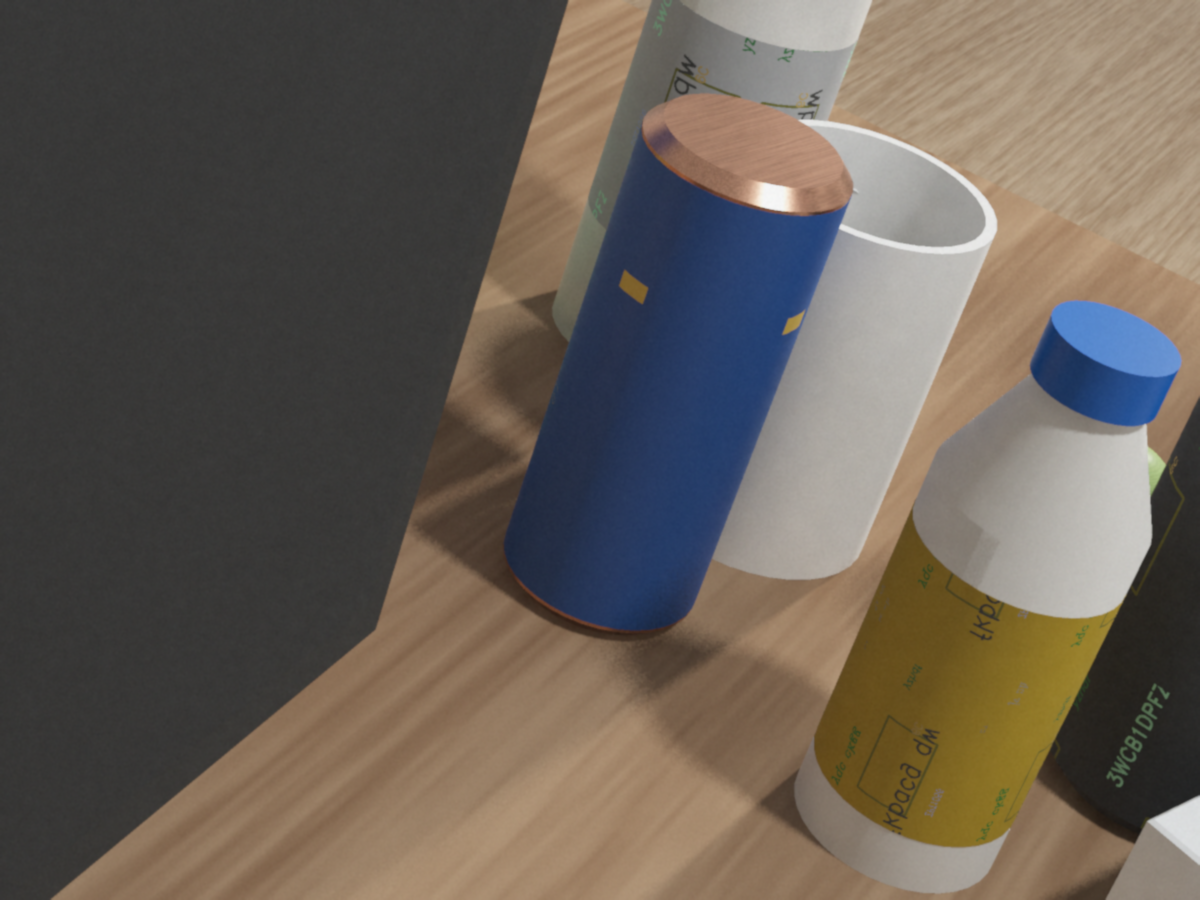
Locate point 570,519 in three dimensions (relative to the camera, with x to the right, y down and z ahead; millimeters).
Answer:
(-7, 17, 648)

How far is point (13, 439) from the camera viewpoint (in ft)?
1.059

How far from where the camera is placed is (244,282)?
14.25 inches

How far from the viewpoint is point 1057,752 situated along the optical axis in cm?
66.6

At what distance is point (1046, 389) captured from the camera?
0.562m

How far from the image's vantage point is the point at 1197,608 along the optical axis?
62.3cm

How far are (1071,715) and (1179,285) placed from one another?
33.3 centimetres

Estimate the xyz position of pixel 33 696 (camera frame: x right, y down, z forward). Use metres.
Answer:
(-0.080, 0.035, 0.365)

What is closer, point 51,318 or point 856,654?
point 51,318

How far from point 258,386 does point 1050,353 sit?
0.756 ft

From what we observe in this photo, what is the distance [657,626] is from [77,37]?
0.393 m

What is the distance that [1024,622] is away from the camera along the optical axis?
0.573m

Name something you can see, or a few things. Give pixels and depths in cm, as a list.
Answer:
- bottle (991, 610): 57.3 cm

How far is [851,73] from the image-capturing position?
3.452m

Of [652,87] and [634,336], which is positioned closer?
[634,336]

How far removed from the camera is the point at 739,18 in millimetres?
719

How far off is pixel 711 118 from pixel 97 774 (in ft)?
0.901
